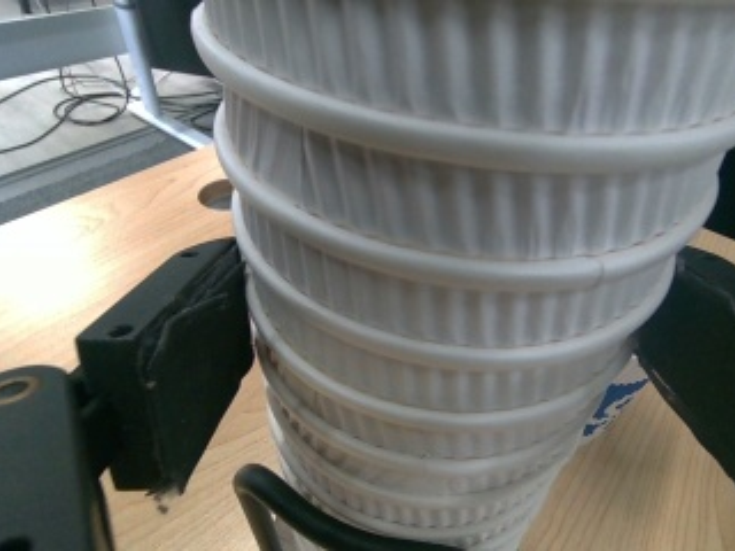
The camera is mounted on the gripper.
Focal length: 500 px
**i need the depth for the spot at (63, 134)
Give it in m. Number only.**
1.75

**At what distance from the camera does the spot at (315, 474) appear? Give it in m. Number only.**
0.09

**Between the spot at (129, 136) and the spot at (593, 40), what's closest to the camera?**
spot at (593, 40)

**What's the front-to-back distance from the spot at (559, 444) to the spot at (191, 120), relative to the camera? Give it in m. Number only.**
1.74

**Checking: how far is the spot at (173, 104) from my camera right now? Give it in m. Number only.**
1.90

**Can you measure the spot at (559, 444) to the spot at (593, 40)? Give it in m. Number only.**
0.06

